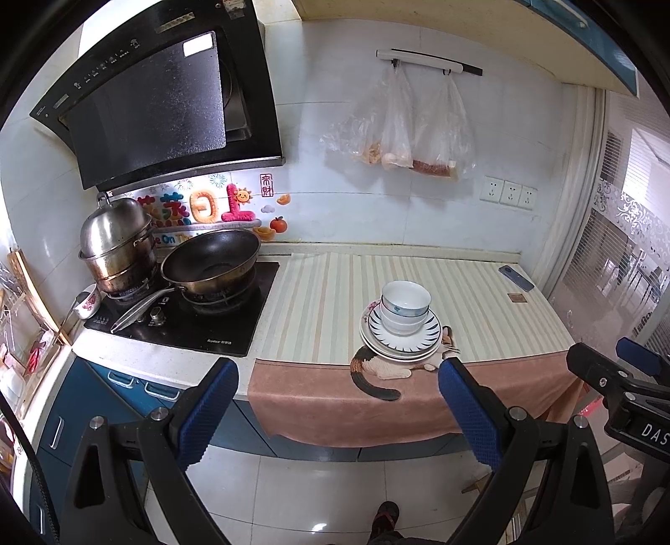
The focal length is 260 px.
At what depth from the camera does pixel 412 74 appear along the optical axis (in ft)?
1.682

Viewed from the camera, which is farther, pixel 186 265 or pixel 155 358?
pixel 186 265

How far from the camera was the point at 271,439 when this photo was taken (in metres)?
0.714

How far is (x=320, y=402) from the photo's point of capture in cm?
47.6

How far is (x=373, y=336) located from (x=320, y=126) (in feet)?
1.934

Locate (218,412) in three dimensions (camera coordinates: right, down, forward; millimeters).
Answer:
(-48, 53, 88)

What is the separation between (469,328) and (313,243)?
58.0 cm

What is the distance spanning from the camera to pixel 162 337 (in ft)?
1.878

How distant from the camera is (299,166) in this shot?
0.717 m

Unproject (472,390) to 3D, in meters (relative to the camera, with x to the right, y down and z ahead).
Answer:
(0.052, 0.040, 0.082)

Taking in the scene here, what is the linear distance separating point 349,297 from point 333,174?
37.6cm

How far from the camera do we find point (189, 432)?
0.211ft

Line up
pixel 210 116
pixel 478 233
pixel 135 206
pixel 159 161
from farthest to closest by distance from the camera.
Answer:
pixel 478 233 → pixel 135 206 → pixel 159 161 → pixel 210 116

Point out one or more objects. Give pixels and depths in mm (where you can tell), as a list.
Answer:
- steel steamer pot (115, 247)
- black wok (212, 262): 725 mm
- striped counter (318, 302): 702 mm
- cat-shaped mat (385, 369): 529 mm
- phone (516, 278): 793 mm

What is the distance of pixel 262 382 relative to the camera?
0.497 m

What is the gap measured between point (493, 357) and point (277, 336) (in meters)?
0.543

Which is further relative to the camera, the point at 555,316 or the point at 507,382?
the point at 555,316

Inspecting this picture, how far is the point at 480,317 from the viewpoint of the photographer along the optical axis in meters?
0.651
